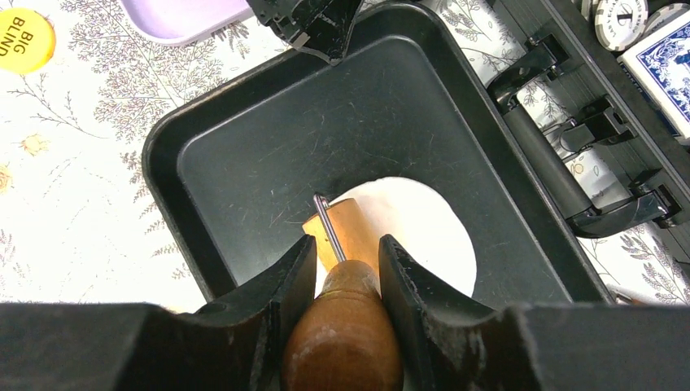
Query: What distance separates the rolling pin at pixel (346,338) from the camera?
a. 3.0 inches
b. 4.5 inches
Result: a.
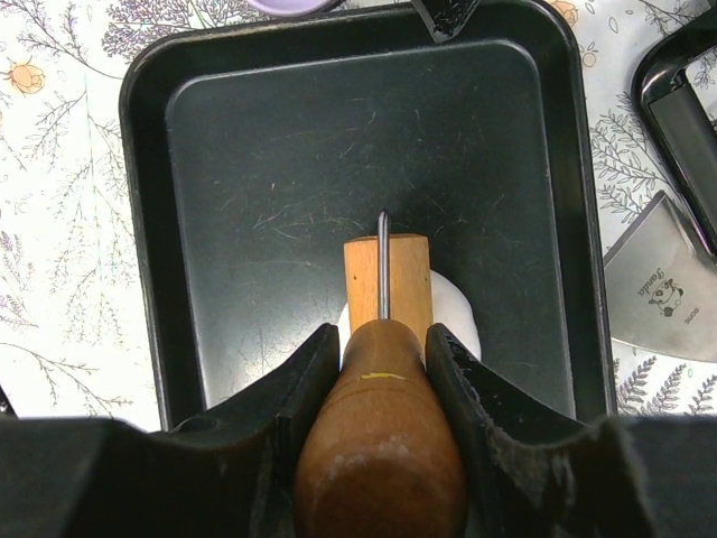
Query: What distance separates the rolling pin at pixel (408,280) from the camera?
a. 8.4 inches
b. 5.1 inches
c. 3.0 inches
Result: a.
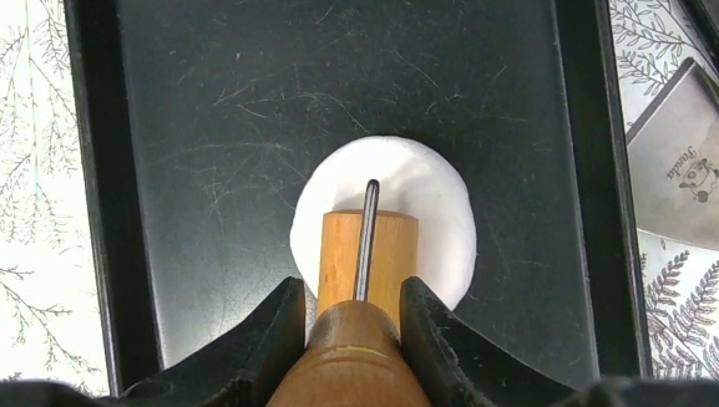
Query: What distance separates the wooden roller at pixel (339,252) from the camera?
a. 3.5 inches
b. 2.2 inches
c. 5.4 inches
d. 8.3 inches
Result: d.
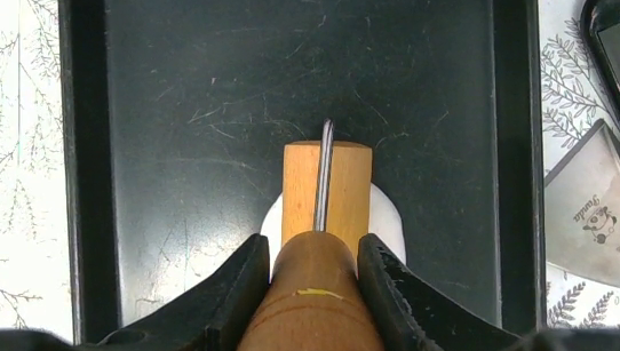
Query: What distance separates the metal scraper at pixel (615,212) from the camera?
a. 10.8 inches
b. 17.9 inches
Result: a.
